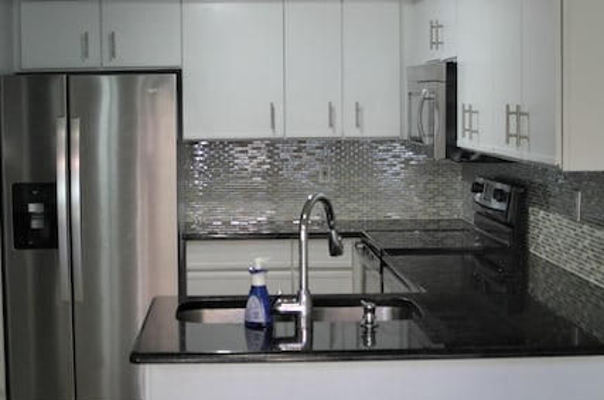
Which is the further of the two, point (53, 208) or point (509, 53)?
point (53, 208)

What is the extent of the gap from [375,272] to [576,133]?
1909 mm

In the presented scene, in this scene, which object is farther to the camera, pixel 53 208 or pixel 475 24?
pixel 53 208

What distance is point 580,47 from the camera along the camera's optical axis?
9.70 ft

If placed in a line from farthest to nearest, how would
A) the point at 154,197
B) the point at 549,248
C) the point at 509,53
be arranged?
the point at 154,197 → the point at 549,248 → the point at 509,53

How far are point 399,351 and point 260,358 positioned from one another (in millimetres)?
398

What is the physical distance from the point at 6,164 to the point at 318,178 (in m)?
1.81

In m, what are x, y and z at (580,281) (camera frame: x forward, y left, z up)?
(3.64, -1.08, -0.32)

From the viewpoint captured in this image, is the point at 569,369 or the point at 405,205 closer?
the point at 569,369

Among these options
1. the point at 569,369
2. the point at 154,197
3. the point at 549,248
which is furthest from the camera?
the point at 154,197

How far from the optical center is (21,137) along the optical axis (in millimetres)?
4731

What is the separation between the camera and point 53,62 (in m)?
4.98

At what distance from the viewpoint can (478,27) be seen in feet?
12.5

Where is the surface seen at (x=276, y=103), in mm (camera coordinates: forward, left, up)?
(5113, 140, 529)

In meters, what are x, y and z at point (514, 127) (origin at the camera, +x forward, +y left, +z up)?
(3.38, -0.76, 0.26)

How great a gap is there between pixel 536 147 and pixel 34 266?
2.77 metres

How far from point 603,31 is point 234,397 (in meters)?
1.61

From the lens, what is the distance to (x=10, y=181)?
473cm

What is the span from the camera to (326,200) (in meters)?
3.06

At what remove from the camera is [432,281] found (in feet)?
12.5

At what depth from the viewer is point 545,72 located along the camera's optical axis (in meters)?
3.06

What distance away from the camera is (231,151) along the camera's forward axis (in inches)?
216

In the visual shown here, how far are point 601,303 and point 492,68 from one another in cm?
99
